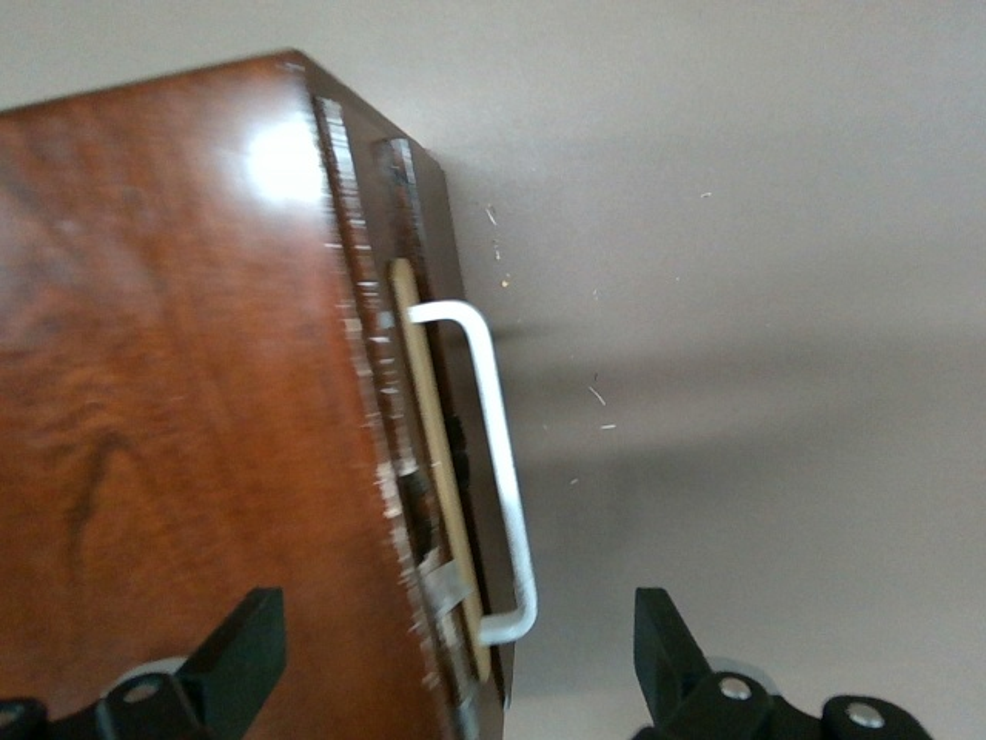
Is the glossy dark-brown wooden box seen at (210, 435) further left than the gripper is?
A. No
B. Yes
B
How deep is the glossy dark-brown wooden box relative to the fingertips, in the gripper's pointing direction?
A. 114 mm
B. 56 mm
B
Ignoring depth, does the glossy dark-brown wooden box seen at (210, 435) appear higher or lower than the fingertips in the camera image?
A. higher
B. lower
A
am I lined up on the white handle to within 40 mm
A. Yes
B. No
B
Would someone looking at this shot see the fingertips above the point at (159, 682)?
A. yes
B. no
A
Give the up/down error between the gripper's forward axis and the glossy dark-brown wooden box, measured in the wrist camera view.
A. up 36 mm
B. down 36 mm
A
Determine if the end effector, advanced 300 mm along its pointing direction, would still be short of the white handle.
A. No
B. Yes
A
